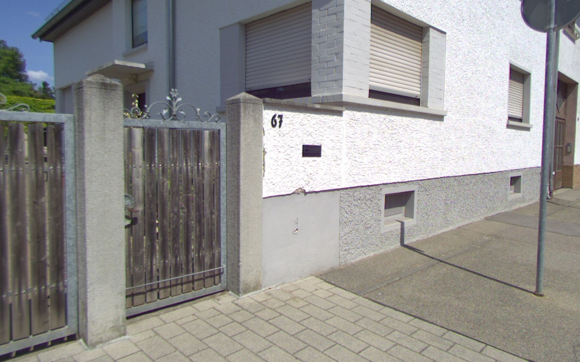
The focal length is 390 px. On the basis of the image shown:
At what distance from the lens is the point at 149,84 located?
7.87 meters

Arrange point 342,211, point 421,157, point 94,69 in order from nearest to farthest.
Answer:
point 342,211
point 421,157
point 94,69

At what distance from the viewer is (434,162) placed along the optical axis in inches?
237

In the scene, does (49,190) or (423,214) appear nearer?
(49,190)

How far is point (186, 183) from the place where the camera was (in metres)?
3.44

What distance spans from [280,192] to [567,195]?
1121cm

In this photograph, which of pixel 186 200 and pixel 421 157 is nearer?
pixel 186 200

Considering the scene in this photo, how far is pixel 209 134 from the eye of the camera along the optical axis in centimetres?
354

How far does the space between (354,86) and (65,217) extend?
3240mm

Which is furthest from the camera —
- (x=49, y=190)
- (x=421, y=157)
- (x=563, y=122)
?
(x=563, y=122)

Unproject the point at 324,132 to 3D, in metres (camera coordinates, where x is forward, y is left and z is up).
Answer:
(4.27, -0.39, 0.52)

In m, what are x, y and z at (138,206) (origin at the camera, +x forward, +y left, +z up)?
(3.17, 1.21, -0.19)

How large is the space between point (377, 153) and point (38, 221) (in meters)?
3.70

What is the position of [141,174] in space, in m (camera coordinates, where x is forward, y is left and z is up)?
(3.18, 1.19, 0.06)

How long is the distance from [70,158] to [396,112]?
3.94m

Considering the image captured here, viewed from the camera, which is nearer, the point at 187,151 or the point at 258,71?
the point at 187,151

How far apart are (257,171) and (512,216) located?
256 inches

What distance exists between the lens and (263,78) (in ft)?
18.7

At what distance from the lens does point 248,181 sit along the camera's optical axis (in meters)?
3.57

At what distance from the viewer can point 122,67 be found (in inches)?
297

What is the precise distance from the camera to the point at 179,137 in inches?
132

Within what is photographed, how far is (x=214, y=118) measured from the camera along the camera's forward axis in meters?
3.55

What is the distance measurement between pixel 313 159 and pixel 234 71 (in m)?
2.58
